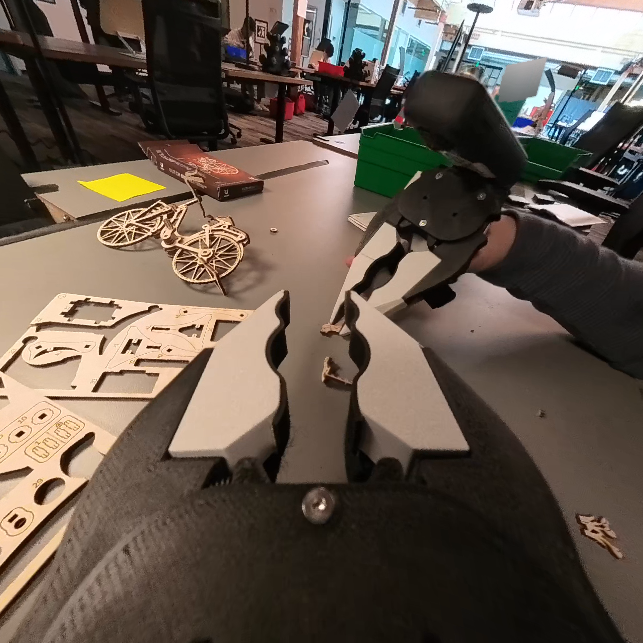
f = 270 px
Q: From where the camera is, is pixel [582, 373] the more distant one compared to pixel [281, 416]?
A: yes
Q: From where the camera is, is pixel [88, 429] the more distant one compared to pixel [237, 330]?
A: yes
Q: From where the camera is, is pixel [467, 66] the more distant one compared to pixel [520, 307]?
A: yes
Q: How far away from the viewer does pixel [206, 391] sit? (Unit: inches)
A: about 3.0 in
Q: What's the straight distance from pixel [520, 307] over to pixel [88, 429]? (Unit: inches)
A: about 17.0 in
